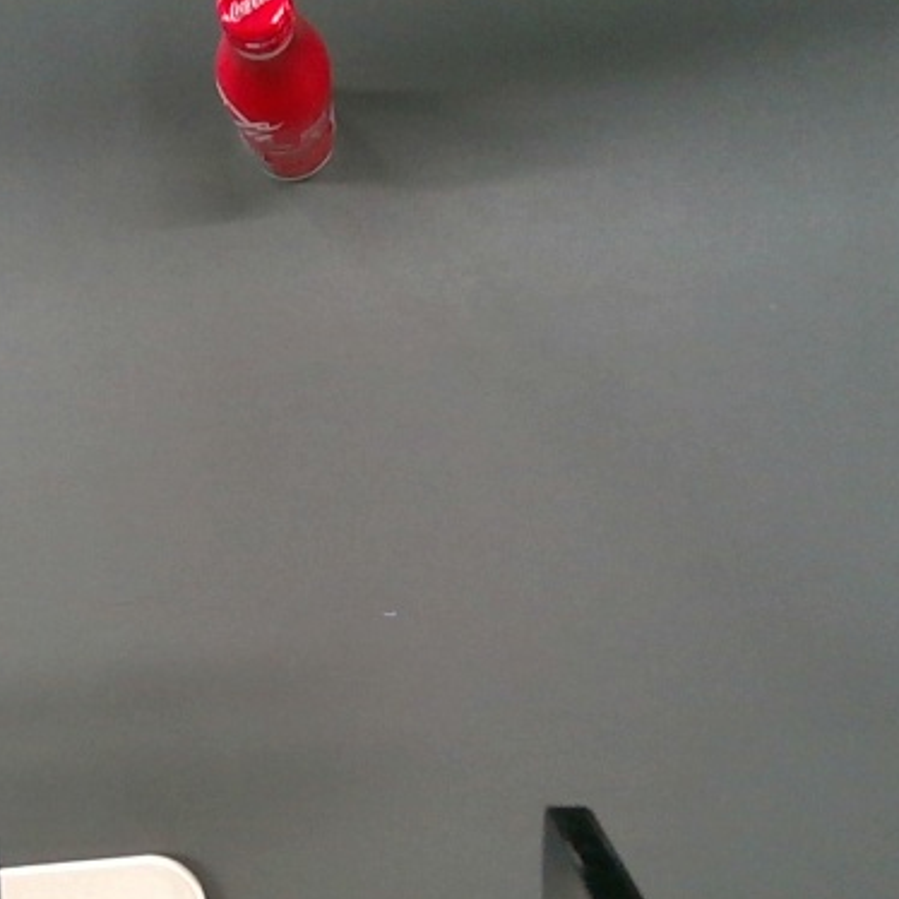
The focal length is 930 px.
For the gripper to line up with the bottle, what vertical move in the tool frame is needed (centimetres)? Just the number. Use signs: + is down.

-20.1

Project the fingertip-to-bottle vector onto the approach axis: how long is it (centimetres)? Just the number.

23.6

